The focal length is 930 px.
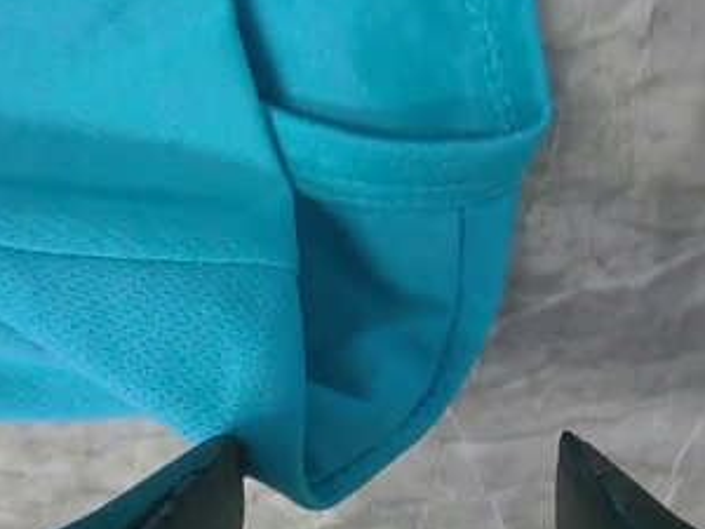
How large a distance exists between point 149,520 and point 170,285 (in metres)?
0.05

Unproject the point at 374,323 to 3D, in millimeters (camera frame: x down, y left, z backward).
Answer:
(11, -4, -169)

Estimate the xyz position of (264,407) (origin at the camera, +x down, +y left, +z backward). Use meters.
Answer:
(0.024, 0.014, -0.152)

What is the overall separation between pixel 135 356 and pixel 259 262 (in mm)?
26

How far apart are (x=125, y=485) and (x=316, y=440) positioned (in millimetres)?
63

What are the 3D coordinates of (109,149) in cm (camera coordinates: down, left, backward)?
(-1.9, 4.1, -16.4)

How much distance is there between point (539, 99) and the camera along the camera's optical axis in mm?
157

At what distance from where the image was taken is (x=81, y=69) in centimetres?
16.4

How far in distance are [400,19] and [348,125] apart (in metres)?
0.02

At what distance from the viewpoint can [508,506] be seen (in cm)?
19.2

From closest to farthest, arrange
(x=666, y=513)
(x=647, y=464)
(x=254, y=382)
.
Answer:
(x=666, y=513)
(x=254, y=382)
(x=647, y=464)

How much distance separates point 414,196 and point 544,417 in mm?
56

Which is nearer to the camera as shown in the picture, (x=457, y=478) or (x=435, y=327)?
(x=435, y=327)

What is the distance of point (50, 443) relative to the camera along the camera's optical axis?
7.91 inches

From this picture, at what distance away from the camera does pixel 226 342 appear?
0.15 meters

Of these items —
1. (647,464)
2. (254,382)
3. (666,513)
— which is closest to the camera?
(666,513)

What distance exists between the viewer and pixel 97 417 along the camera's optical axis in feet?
0.60

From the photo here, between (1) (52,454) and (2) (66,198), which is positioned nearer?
(2) (66,198)

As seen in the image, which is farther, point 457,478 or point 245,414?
point 457,478

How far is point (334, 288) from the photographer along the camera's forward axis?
0.17 m

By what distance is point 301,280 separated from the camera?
167mm

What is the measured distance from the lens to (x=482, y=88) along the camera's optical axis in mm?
160

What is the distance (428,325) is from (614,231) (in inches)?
1.53
